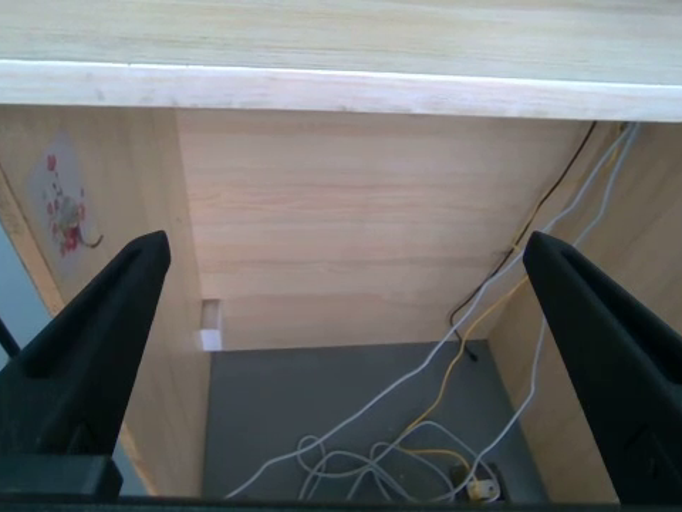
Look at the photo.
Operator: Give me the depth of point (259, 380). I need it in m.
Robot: about 1.078 metres
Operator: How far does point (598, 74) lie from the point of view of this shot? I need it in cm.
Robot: about 23.7 centimetres
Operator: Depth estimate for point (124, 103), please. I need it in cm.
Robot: about 20.9 centimetres
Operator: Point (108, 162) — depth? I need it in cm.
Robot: about 40.1 centimetres
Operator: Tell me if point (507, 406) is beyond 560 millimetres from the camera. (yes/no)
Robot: yes
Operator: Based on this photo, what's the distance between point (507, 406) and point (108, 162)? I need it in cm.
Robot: about 104.9 centimetres
